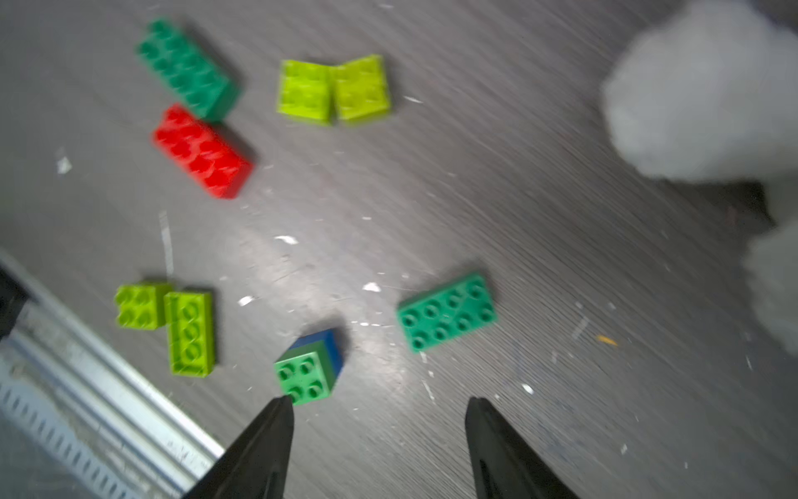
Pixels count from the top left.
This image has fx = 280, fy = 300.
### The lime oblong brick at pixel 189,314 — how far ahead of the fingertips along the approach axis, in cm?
12.1 centimetres.

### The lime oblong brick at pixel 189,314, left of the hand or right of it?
Left.

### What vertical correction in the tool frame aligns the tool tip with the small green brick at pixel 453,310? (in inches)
Down 1.2 inches.

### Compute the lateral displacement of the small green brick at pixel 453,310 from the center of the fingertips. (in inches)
Right 1.8 inches.

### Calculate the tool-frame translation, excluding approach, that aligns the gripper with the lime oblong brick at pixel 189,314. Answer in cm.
Left 16.2 centimetres, then down 5.8 centimetres.

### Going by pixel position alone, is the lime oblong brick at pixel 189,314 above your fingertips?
Yes.

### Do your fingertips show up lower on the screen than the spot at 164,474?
No.

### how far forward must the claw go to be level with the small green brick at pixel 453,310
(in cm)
9.1 centimetres.

